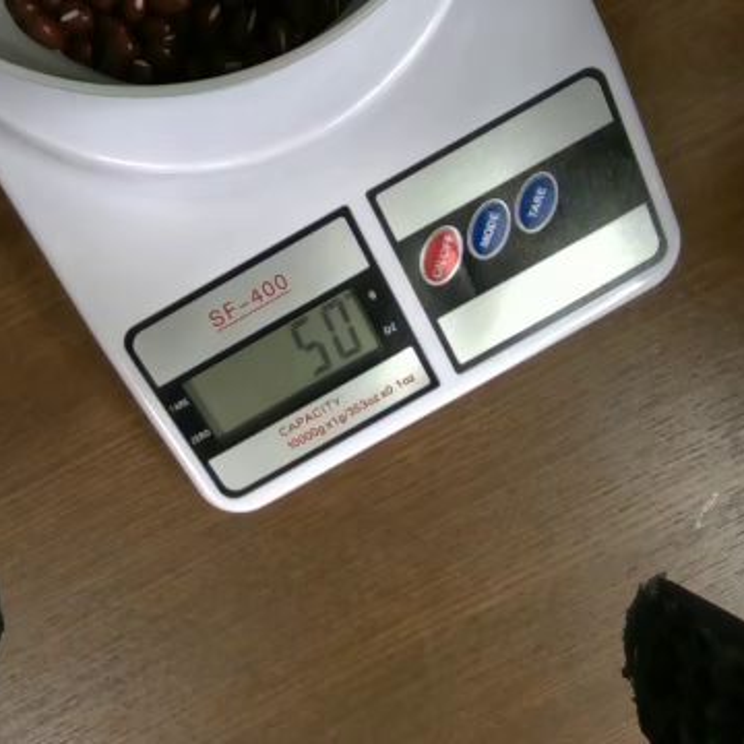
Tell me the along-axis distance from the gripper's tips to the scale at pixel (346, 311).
0.098 meters
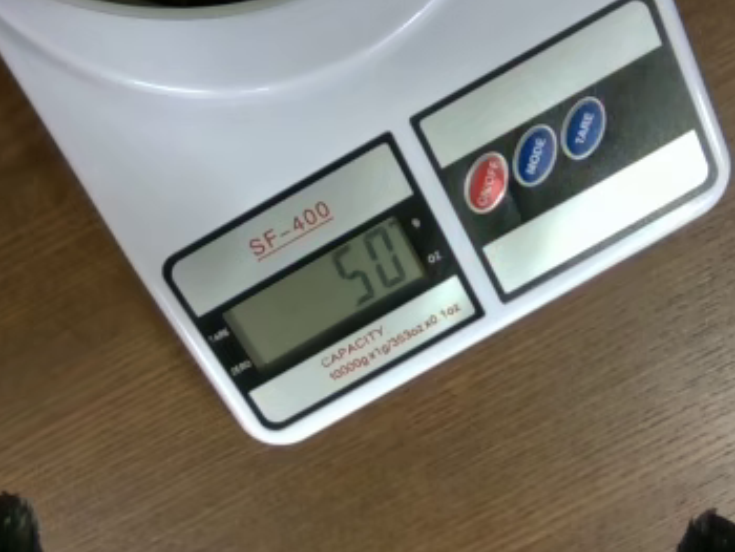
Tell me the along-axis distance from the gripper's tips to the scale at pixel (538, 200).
0.104 meters
